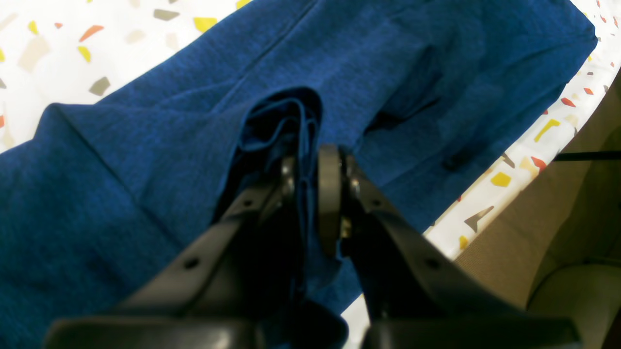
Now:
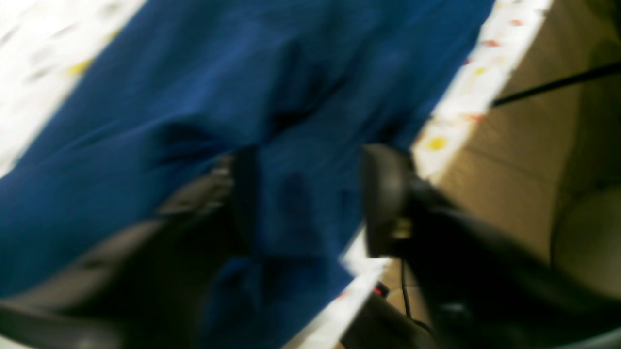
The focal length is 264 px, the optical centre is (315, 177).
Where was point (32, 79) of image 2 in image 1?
[123, 31]
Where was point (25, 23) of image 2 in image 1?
out of view
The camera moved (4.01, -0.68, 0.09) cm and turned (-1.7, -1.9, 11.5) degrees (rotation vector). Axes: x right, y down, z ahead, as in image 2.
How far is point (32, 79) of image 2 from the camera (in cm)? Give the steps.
Same point in image 1: (123, 31)
Lens distortion: too large to triangulate
Estimated depth ≈ 13.4 cm
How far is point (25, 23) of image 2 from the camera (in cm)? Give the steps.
Same point in image 1: out of view, so can't triangulate
Estimated depth ≈ 13.3 cm
